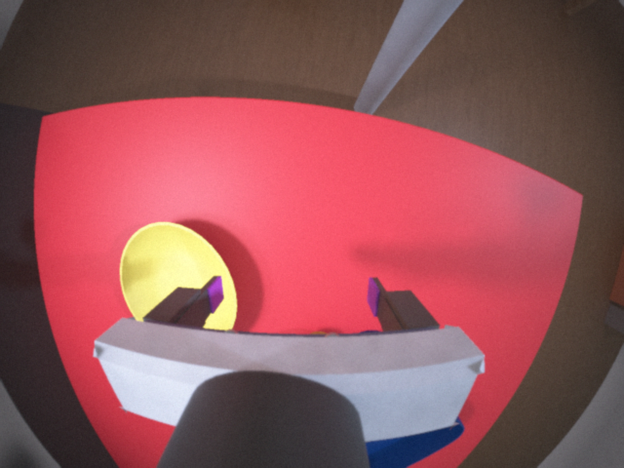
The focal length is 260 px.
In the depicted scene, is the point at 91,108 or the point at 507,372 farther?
the point at 507,372

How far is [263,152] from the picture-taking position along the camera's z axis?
0.854 ft

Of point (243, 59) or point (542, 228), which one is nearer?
point (542, 228)

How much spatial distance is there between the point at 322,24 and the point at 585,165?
6.429 ft

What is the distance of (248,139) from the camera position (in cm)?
25.8

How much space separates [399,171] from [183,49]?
1.370 m

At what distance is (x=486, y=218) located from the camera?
0.879 ft

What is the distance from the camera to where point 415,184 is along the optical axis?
263mm

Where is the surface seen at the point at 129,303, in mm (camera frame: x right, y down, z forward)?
(-231, 88, 257)

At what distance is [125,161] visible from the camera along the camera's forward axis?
0.859 feet

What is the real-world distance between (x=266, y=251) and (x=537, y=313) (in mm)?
437

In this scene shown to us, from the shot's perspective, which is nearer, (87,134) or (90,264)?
(87,134)

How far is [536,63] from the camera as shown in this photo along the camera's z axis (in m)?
0.915

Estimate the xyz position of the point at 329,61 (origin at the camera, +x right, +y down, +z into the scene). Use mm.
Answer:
(78, -788, 988)

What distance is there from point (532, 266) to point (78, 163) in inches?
27.44

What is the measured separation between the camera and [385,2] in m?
0.910

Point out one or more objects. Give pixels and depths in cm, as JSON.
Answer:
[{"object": "bowl", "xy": [171, 267], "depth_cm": 28.0}]

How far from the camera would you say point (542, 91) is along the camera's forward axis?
3.114ft
